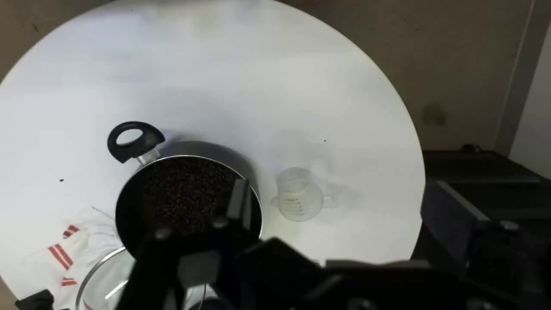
Input: Looking at this picture, how long is the handle @ (127, 151) (cm)? Reply in plain English.
Output: That's around 7.8 cm.
Input: Is the handle @ (127, 151)'s width bigger than 9 cm?
Output: No
